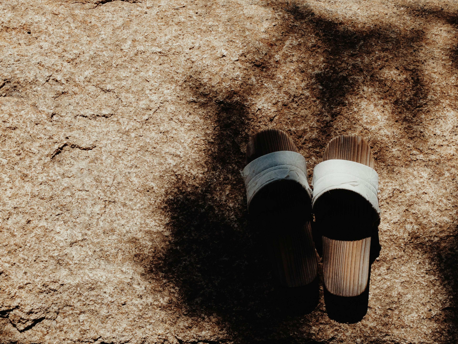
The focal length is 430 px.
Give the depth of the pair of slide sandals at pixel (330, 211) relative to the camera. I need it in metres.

0.662

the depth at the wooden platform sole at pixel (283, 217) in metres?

0.676

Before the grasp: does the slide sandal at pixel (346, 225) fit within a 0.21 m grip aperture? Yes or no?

Yes.

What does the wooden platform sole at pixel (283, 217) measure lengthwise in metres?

0.246

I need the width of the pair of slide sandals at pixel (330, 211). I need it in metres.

0.182

